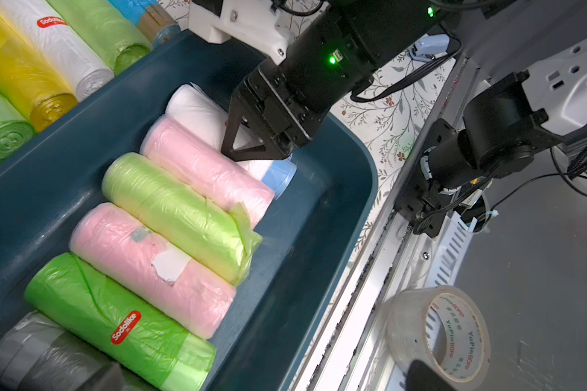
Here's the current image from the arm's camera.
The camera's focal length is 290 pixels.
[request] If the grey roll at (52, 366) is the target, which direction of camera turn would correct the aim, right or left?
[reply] Left.
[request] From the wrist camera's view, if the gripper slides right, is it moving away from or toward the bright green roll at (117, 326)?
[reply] Away from.
